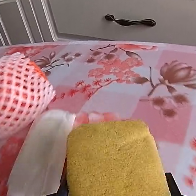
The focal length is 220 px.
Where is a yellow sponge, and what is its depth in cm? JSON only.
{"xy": [115, 182], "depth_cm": 10.2}
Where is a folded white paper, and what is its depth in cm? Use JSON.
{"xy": [40, 157], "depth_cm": 16.6}
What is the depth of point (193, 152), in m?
0.18
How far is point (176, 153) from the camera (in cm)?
18.0
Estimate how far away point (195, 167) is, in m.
0.17
